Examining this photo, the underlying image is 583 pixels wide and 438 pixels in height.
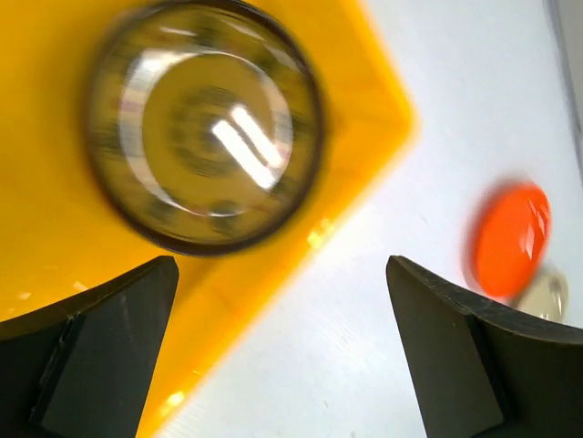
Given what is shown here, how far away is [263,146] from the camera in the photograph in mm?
238

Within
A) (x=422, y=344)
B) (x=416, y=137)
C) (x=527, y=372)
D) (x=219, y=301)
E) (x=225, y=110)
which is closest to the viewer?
(x=527, y=372)

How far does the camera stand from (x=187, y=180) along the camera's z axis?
22.0cm

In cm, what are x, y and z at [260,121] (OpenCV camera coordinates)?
(-2.2, -6.7, 23.3)

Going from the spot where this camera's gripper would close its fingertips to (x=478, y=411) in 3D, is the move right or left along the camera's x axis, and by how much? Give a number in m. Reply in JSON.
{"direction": "right", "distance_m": 0.047}

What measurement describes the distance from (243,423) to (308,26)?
0.32 meters

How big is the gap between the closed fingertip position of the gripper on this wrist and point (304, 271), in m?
0.16

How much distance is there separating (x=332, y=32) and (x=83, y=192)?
18.5 cm

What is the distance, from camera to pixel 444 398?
9.5cm

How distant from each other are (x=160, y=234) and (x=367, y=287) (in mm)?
213

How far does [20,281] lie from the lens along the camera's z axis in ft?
0.67

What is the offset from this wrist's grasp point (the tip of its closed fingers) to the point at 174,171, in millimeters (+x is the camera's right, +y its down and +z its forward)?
(-67, -48, 66)

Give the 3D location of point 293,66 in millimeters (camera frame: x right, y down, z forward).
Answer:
(0, -102, 229)

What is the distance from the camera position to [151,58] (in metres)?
0.19

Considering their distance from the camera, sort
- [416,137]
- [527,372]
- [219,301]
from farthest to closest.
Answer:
[416,137] → [219,301] → [527,372]

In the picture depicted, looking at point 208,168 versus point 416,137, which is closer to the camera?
point 208,168

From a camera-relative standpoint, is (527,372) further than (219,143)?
No

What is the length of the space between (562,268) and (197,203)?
1.966ft

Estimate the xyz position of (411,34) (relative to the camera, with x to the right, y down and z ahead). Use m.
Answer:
(0.102, -0.165, 0.308)

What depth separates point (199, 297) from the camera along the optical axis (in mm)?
256

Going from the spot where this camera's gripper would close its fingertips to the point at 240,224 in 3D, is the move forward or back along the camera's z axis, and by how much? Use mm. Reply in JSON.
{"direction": "forward", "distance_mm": 90}

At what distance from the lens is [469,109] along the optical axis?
0.37 meters

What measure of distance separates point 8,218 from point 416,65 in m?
0.33

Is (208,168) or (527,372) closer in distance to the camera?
(527,372)

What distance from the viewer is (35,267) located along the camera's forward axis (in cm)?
20.8

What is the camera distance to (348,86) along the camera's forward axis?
0.836ft

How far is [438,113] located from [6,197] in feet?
1.14
